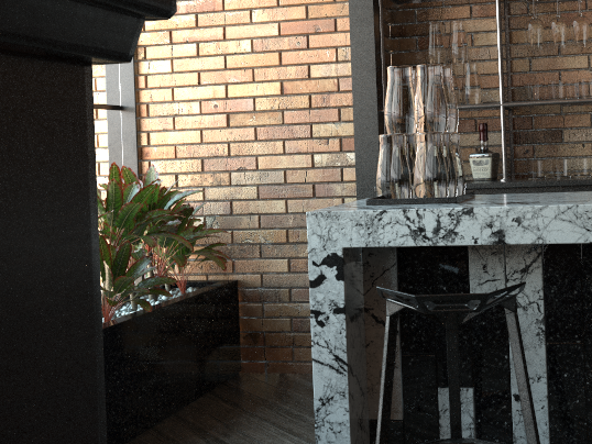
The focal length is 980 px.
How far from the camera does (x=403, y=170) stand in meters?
2.88

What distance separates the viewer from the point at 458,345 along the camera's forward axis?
256 centimetres

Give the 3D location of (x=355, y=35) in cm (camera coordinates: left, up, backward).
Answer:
(-28, 89, -459)

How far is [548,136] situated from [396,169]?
2119 millimetres

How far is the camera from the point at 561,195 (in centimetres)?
299

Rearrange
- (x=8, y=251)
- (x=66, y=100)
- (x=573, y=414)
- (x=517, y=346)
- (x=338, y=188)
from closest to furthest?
1. (x=8, y=251)
2. (x=66, y=100)
3. (x=517, y=346)
4. (x=573, y=414)
5. (x=338, y=188)

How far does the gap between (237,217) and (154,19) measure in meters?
4.44

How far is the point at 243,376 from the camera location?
4832mm

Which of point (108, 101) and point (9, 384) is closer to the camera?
point (9, 384)

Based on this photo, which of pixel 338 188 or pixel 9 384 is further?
pixel 338 188

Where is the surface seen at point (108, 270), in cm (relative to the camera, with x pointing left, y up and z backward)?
(70, -18, -379)

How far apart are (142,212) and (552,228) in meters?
2.20

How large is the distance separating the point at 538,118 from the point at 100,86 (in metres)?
2.16

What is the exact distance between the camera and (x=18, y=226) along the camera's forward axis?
0.36 m

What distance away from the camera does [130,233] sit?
13.6 feet

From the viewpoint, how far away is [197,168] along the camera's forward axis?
4903 millimetres

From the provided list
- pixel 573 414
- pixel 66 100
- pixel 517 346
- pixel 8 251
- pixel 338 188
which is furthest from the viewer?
pixel 338 188

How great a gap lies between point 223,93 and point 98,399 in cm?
448

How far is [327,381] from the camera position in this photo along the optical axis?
107 inches

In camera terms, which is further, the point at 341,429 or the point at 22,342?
the point at 341,429

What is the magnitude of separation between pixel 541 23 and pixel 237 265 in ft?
6.17

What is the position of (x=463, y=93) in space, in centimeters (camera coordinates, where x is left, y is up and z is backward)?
(-80, 61, -461)

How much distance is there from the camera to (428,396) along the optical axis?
9.35ft
